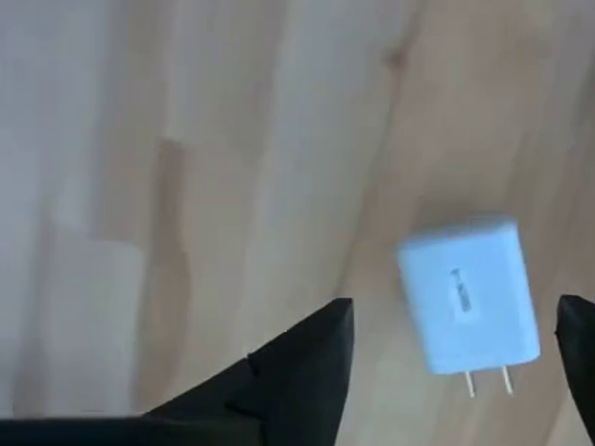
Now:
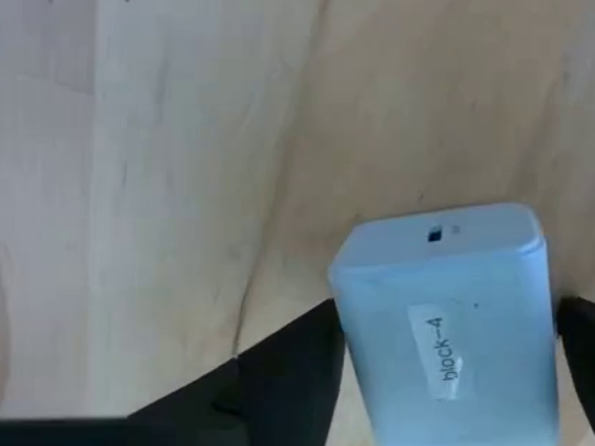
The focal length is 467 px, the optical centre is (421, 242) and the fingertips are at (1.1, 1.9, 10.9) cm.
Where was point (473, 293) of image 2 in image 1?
[477, 257]
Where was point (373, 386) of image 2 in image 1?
[422, 320]
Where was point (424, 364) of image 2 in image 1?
[450, 298]
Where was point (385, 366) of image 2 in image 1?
[429, 305]
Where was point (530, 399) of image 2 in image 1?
[518, 324]
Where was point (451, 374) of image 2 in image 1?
[467, 305]
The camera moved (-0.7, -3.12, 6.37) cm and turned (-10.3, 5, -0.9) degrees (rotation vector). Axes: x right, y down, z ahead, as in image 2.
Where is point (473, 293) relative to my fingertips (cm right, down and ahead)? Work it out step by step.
In image 1: (477, 257)
Lens distortion: small
With the camera's turn undone = (477, 257) rotated by (10.3, -5, 0.9) degrees = (437, 173)
Shift in y = 173 - 293 = -120 px
Pixels from centre = 173 - 242 = -69 px
Depth = (focal length × move down - pixels from centre × move ahead) / shift = (467 × (-3.12) - (-69) × 6.37) / (-120) = (-1457.04 - (-439.53)) / (-120) = -1017.51 / (-120) = 8.5 cm
Right of the camera = (x - centre x) × depth / focal length = (473 - 421) × 8.5 / 467 = 0.9 cm
Down from the camera = (y - centre y) × depth / focal length = (293 - 242) × 8.5 / 467 = 0.9 cm
Offset = (right, down, depth) - fingertips = (0.9, 0.9, 8.5) - (1.1, 1.9, 10.9) = (-0.2, -1.0, -2.4) cm
Between the fingers? maybe
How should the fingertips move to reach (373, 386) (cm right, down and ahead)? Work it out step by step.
In image 1: (422, 320)
Lens distortion: small
With the camera's turn undone = (422, 320) rotated by (10.3, -5, 0.9) degrees = (381, 235)
Shift in y = 235 - 386 = -151 px
Pixels from centre = 235 - 242 = -7 px
Depth = (focal length × move down - pixels from centre × move ahead) / shift = (467 × (-3.12) - (-7) × 6.37) / (-151) = (-1457.04 - (-44.59)) / (-151) = -1412.45 / (-151) = 9.4 cm
Right of the camera = (x - centre x) × depth / focal length = (373 - 421) × 9.4 / 467 = -1.0 cm
Down from the camera = (y - centre y) × depth / focal length = (386 - 242) × 9.4 / 467 = 2.9 cm
Offset = (right, down, depth) - fingertips = (-1.0, 2.9, 9.4) - (1.1, 1.9, 10.9) = (-2.1, 1.0, -1.5) cm
Between the fingers? maybe
